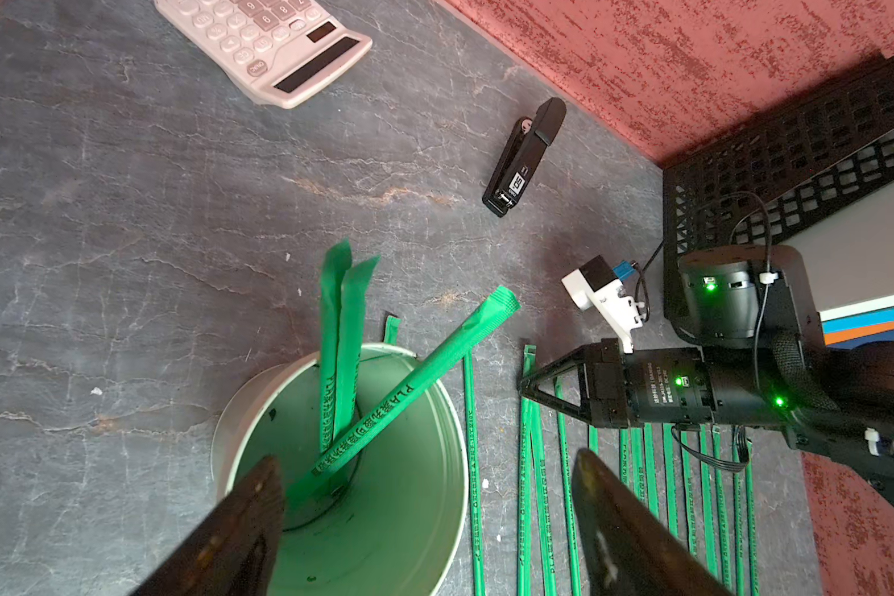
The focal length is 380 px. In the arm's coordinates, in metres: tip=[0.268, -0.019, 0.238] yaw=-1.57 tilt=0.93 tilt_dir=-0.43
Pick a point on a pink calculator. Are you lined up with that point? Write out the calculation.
Pink calculator: at (262, 27)
Spot straight below the gripper: (277, 425)
Offset right in the image ≈ -0.055 m
Offset up in the image ≈ 0.303 m
Image right, in the arm's axes = (cos(yaw), sin(yaw)) = (cos(-1.57), sin(-1.57)) = (0.001, -1.000)
Image up, in the arm's axes = (-sin(yaw), cos(yaw)) = (1.000, 0.001)
Move = offset right × image right + offset up × image up = -0.055 × (0.001, -1.000) + 0.303 × (1.000, 0.001) = (0.303, 0.055) m
Goal = tip + move = (0.268, -0.019) + (0.303, 0.055) = (0.571, 0.036) m
Length of the move = √(0.303² + 0.055²) = 0.308 m
Lined up (within 0.02 m)? 0.308 ≥ 0.02, so no
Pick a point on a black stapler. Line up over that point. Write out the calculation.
Black stapler: at (528, 154)
Spot straight below the gripper: (277, 425)
Offset right in the image ≈ 0.227 m
Offset up in the image ≈ 0.260 m
Image right, in the arm's axes = (cos(yaw), sin(yaw)) = (cos(-1.57), sin(-1.57)) = (0.001, -1.000)
Image up, in the arm's axes = (-sin(yaw), cos(yaw)) = (1.000, 0.001)
Move = offset right × image right + offset up × image up = 0.227 × (0.001, -1.000) + 0.260 × (1.000, 0.001) = (0.260, -0.227) m
Goal = tip + move = (0.268, -0.019) + (0.260, -0.227) = (0.528, -0.246) m
Length of the move = √(0.260² + (-0.227)²) = 0.345 m
Lined up before moving (within 0.02 m)? 0.345 ≥ 0.02, so no
